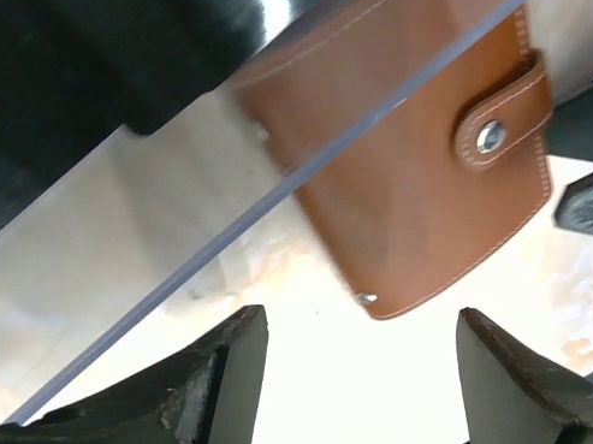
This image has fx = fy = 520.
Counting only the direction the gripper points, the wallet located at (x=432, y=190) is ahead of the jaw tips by 3.4 centimetres.
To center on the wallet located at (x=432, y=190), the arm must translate right.
